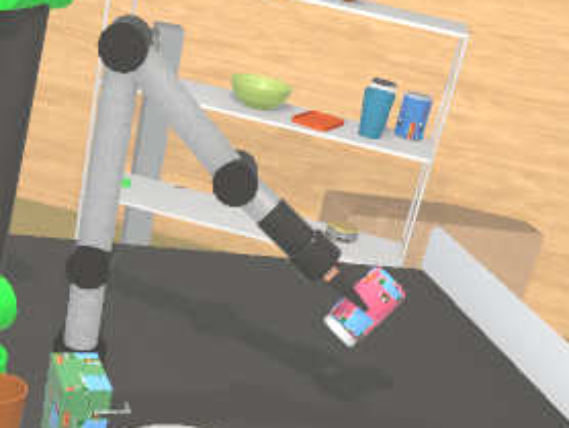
The distance separating pixel [23, 27] and the jar at [373, 297] is roughly sixty-four centimetres.
The direct distance between pixel [445, 302] and pixel [220, 177] works out to eighty-five centimetres.
Behind pixel [123, 349], at a greater camera distance, sits pixel [445, 302], by fifty-one centimetres.
The camera is separated from pixel [160, 62] by one hundred thirty-two centimetres.
In camera coordinates, the jar at [373, 297] has a depth of one hundred forty-three centimetres.
The distance between the lens and pixel [23, 27] is one hundred sixteen centimetres.
The depth of pixel [113, 404] is one hundred thirty-nine centimetres.
The distance from the camera to pixel [232, 371] comes out to one hundred fifty-six centimetres.
